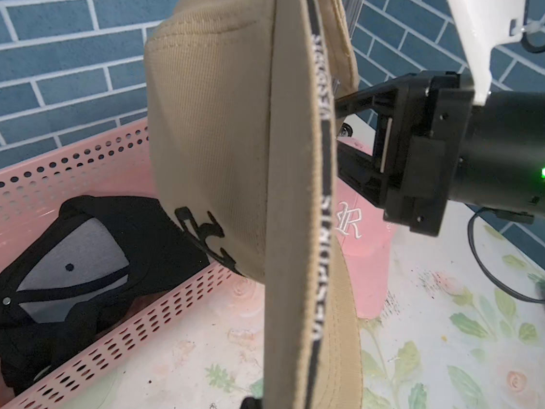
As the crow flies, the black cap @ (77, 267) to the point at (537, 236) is 0.722 meters.
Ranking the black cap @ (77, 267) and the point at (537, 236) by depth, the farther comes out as the point at (537, 236).
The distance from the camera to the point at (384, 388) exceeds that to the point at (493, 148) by 0.228 meters.
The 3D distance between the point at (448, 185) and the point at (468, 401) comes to 0.365 meters.
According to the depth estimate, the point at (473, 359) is 0.422 meters from the camera.
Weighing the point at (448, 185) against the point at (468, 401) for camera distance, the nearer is the point at (448, 185).
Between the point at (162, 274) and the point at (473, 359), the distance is 0.413 meters.
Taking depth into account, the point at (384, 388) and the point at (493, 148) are 0.324 meters apart.
